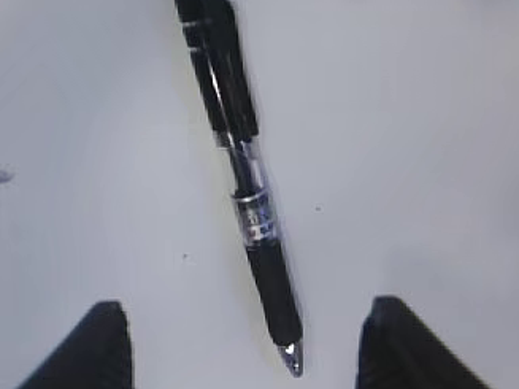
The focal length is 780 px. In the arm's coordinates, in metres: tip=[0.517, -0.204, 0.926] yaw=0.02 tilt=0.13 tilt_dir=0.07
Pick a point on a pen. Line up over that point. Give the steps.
Pen: pixel (203, 10)
Spot straight below the gripper: (180, 70)
Gap right in the picture ≈ 0.007 m
Gap up in the picture ≈ 0.019 m
Picture right, in the arm's axes = (cos(yaw), sin(yaw)) = (cos(0.02), sin(0.02)) = (1.000, 0.020)
Picture up, in the arm's axes = (-sin(yaw), cos(yaw)) = (-0.020, 1.000)
Move = gap right * picture right + gap up * picture up = 0.007 * (1.000, 0.020) + 0.019 * (-0.020, 1.000) = (0.007, 0.019) m
New position = tip + move = (0.517, -0.204) + (0.007, 0.019) = (0.524, -0.185) m
Length of the move = sqrt(0.007^2 + 0.019^2) = 0.02025 m
Lined up already (within 0.02 m)? 0.02025 >= 0.02, so no
